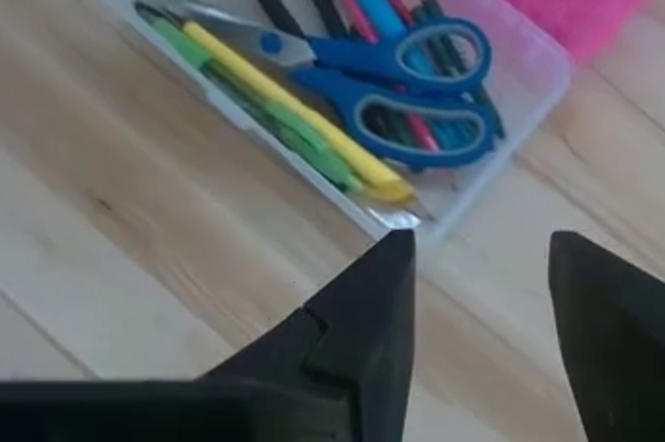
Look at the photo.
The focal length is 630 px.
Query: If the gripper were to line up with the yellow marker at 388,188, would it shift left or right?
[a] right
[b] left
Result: b
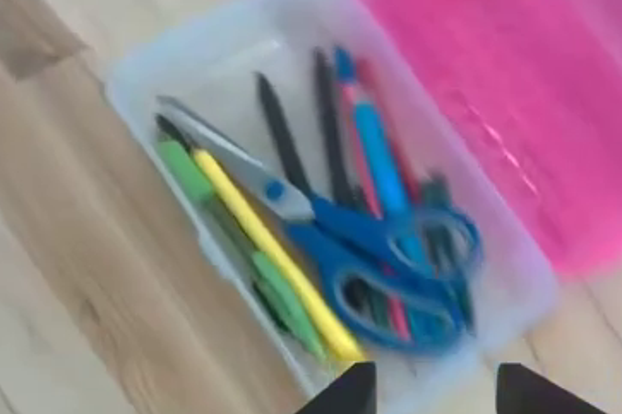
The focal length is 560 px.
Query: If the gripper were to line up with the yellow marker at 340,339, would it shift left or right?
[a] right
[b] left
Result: b
